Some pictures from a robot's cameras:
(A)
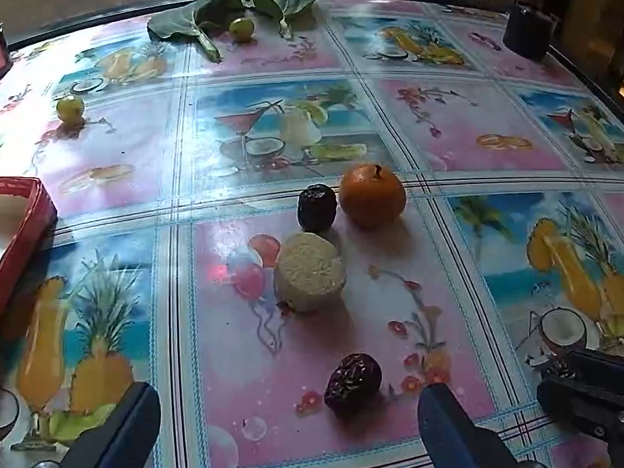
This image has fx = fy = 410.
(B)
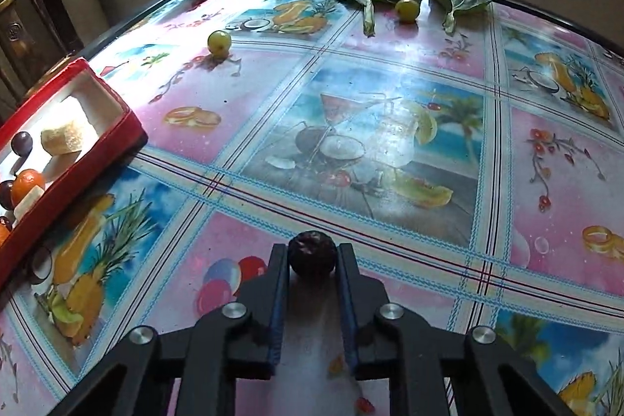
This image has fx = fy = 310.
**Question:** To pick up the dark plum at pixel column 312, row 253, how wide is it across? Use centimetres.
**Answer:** 1.8cm

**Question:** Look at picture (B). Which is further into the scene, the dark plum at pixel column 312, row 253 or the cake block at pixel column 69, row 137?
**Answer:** The cake block

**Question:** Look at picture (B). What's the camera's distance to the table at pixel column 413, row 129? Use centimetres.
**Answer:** 17.1cm

